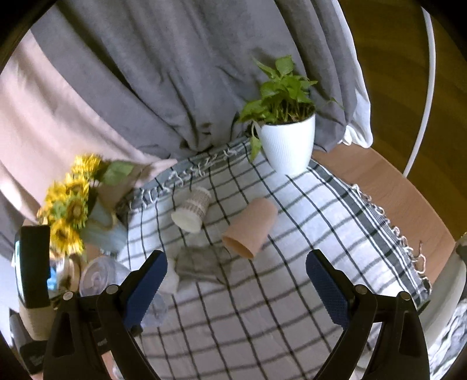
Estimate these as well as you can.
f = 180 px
1. If the potted plant seen at (286, 146) were stacked directly on top of the patterned paper cup seen at (193, 212), which way would the potted plant seen at (286, 146) have to shift sideways in the image: left or right?
left
2. If fog creeps into the image from the bottom edge, which of the patterned paper cup seen at (193, 212) or the potted plant seen at (286, 146) is swallowed first?
the patterned paper cup
3. In a horizontally flipped copy of this photo, which side would the potted plant seen at (286, 146) be on compared with the patterned paper cup seen at (193, 212), left or right?
left
